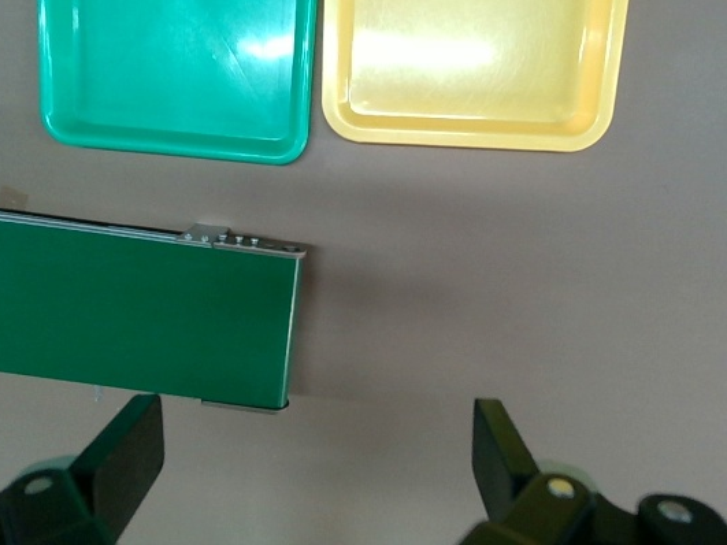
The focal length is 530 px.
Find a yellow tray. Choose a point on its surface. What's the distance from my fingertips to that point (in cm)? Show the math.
Where the fingertips would meet: at (323, 411), depth ≈ 16.4 cm
Yellow tray: at (478, 0), depth ≈ 48.6 cm
Forward = object depth − fingertip depth = 48.6 − 16.4 = 32.2 cm
Right of the fingertips ≈ 12.2 cm
Down from the fingertips ≈ -26.0 cm
Total distance = √(forward² + right² + down²) = √(32.2² + 12.2² + (-26.0)²) = 43.1 cm
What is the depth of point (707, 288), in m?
0.534
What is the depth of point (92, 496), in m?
0.113
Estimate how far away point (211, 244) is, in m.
0.474
